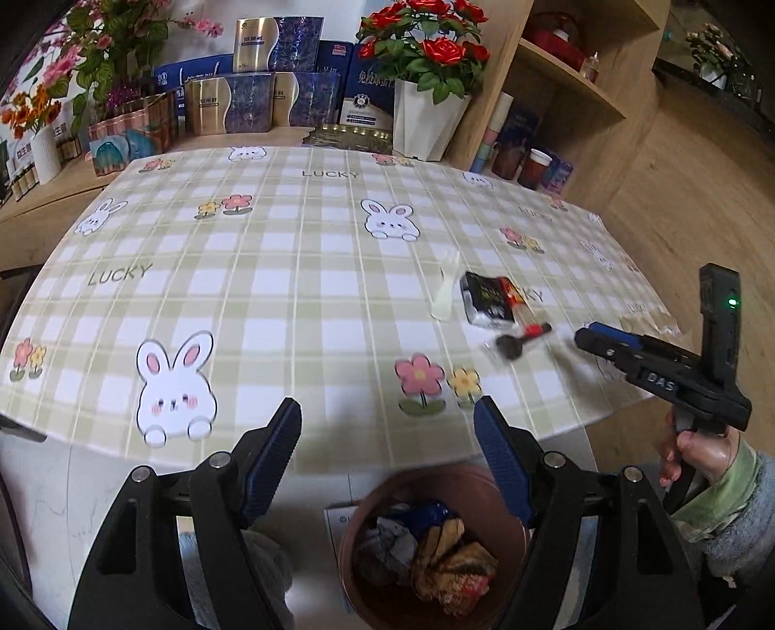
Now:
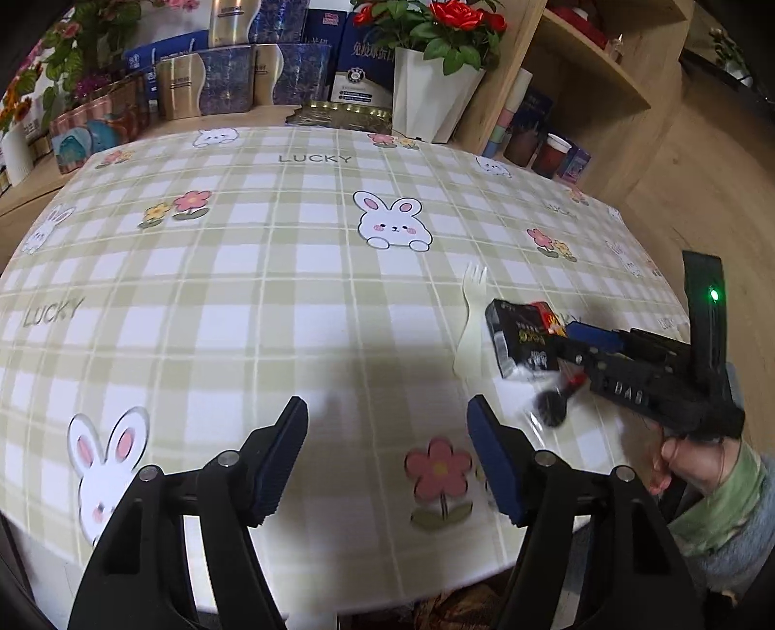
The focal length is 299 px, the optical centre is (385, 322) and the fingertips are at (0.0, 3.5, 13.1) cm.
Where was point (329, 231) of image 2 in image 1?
[343, 225]
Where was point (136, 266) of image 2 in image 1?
[197, 244]
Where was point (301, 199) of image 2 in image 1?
[321, 204]
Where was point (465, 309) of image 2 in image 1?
[441, 278]
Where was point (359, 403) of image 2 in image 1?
[364, 329]
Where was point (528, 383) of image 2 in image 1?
[490, 329]
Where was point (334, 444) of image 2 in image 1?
[347, 353]
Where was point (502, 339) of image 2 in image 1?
[468, 296]
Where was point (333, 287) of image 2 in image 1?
[346, 260]
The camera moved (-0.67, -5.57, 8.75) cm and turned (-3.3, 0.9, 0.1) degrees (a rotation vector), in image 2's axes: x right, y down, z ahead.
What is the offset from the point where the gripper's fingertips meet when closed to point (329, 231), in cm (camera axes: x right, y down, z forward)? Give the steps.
Match in image 1: (343, 225)
Lens distortion: small
With the camera's turn undone = (343, 225) rotated by (3.3, -0.9, -0.1) degrees = (337, 205)
Parallax in y = 205 - 231 = -26 px
Pixels from centre = 205 - 322 = -117 px
Depth = (focal length * move down - pixels from centre * move ahead) / parallax = (299 * (-5.57) - (-117) * 8.75) / (-26) = (-1665.43 - (-1023.75)) / (-26) = -641.68 / (-26) = 24.7 cm
Right of the camera ~ -4.8 cm
Down from the camera ~ -7.8 cm
Offset = (right, down, depth) - fingertips = (-4.8, -7.8, 24.7) - (0.0, 3.5, 13.1) = (-4.8, -11.3, 11.6) cm
Between the fingers? no
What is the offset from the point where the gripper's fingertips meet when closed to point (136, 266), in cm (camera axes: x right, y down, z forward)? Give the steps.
Match in image 1: (197, 244)
Lens distortion: too large to triangulate
Depth ~ 17.9 cm
Right of the camera ~ -20.6 cm
Down from the camera ~ -4.6 cm
Offset = (right, down, depth) - fingertips = (-20.6, -4.6, 17.9) - (0.0, 3.5, 13.1) = (-20.6, -8.1, 4.8) cm
Between the fingers? no
